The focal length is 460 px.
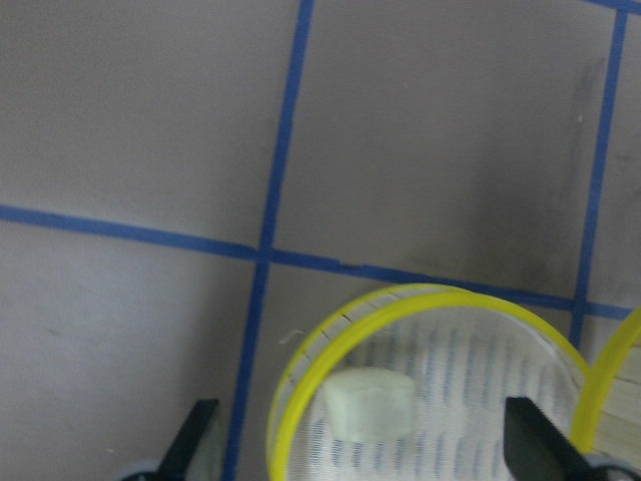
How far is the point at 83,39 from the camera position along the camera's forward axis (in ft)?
1.029

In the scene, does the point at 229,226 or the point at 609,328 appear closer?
the point at 229,226

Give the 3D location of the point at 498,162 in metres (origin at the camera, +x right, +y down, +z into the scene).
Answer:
(0.131, -0.058, 0.351)

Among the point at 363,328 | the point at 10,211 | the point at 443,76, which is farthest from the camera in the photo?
the point at 443,76

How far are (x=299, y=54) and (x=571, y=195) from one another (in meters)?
0.232

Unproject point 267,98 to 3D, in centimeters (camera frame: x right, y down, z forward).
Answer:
(-4.0, -10.0, 32.9)

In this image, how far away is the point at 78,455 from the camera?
313 mm

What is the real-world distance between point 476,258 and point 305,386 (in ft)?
0.539

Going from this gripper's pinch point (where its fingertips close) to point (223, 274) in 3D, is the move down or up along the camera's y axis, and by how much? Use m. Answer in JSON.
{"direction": "up", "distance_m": 0.034}

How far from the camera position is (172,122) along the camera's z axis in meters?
0.321

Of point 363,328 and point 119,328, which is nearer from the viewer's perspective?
point 363,328

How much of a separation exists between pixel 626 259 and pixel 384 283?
19.6 centimetres

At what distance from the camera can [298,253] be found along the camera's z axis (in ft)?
1.089

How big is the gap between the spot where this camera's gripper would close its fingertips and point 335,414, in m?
0.132

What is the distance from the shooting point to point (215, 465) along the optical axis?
141mm

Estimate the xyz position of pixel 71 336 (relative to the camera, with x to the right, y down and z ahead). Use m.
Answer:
(-0.171, 0.065, 0.313)

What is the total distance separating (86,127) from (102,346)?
5.86 inches

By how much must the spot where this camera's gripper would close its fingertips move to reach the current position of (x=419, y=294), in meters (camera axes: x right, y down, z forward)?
(0.051, -0.022, 0.148)

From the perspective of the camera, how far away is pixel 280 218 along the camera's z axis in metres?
0.330

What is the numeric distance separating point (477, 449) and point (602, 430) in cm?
8.0

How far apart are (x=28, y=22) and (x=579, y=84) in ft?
1.316

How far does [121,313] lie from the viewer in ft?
1.039

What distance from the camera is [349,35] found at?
337 millimetres

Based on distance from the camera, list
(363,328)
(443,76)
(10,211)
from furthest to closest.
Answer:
(443,76) > (10,211) > (363,328)

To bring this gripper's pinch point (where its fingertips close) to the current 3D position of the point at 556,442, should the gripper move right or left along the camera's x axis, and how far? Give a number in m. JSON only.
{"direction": "right", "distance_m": 0.047}

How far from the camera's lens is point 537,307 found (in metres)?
0.354

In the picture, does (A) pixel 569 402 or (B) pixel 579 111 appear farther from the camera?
(B) pixel 579 111
